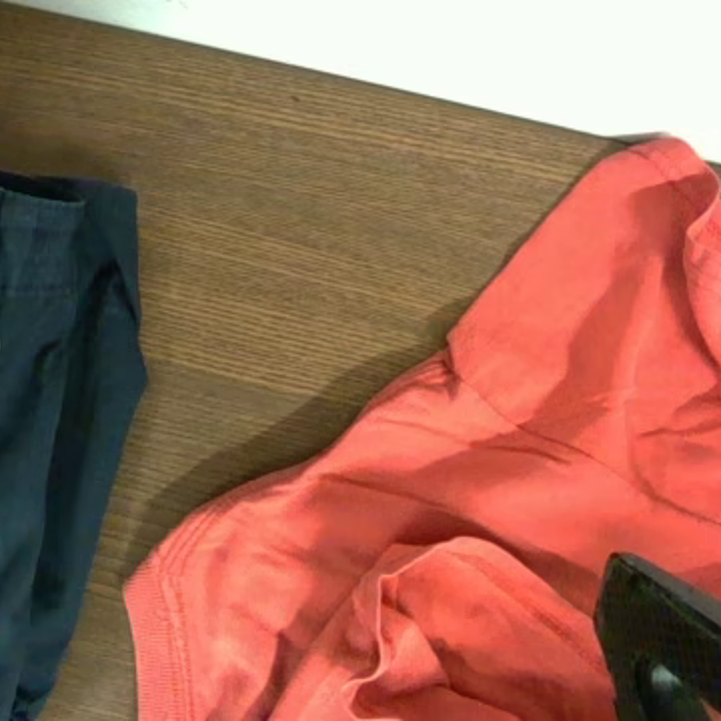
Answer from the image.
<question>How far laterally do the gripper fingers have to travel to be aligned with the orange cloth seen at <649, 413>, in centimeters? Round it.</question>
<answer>Right: 16 centimeters</answer>
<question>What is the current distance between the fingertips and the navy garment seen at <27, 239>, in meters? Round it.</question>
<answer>0.19 meters</answer>
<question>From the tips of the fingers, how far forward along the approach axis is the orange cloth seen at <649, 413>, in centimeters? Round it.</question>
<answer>18 centimeters</answer>
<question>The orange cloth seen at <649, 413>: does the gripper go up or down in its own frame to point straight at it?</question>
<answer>Down</answer>
